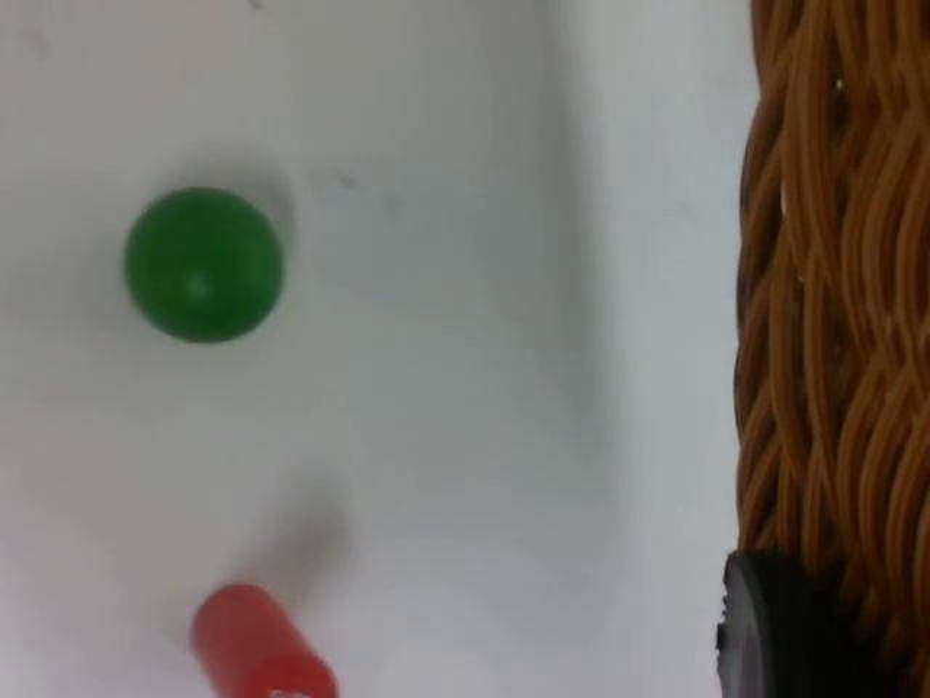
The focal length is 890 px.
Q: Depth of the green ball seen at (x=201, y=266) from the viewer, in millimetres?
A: Its depth is about 246 mm.
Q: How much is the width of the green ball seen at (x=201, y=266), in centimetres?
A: The green ball seen at (x=201, y=266): about 4.4 cm.
